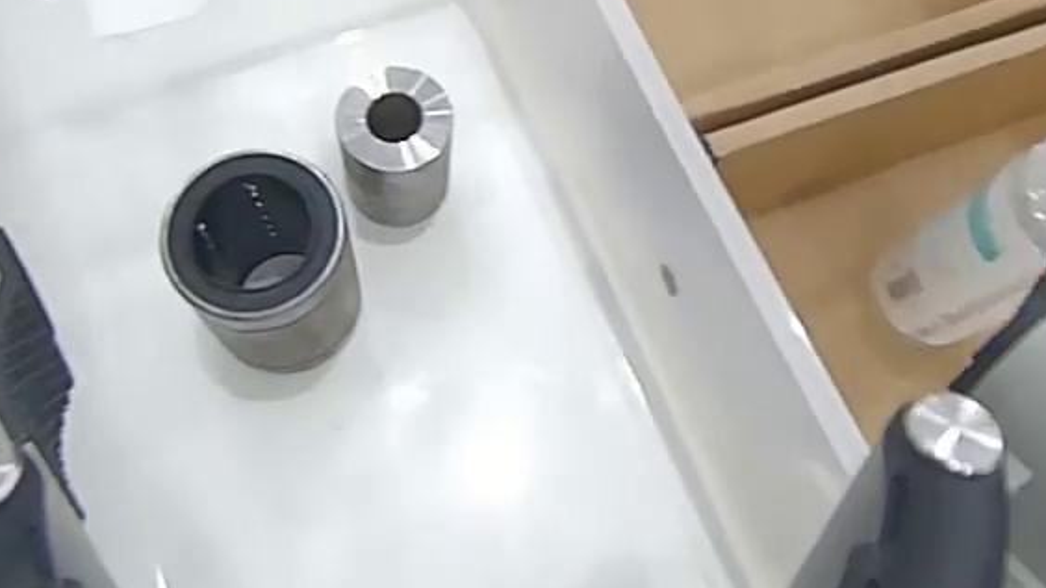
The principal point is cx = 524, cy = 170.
(1) In the camera's frame, with x right, y down, z forward, what is the (x, y, z) position of the silver slotted cylinder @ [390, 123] in centimeters?
Solution: (-4.1, -1.5, 29.6)
(2) Give me the signed offset of the bottle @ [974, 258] from the camera along each of the axes x right, y down, z forward, in centimeters.
Solution: (13.8, 2.7, 26.0)
